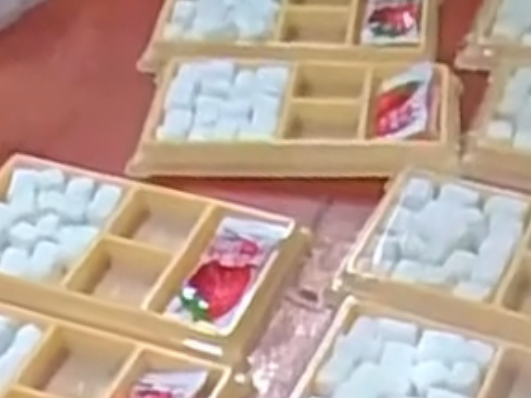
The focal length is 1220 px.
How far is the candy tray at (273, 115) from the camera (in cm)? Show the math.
Edge pixels: (146, 115), (460, 115)
Physical size ~ 13.7 cm
Size in pixels = 460 - 146 = 314 px
Distance from the camera = focal length * physical size / size in pixels = 1220 * 13.7 / 314 = 53.2 cm
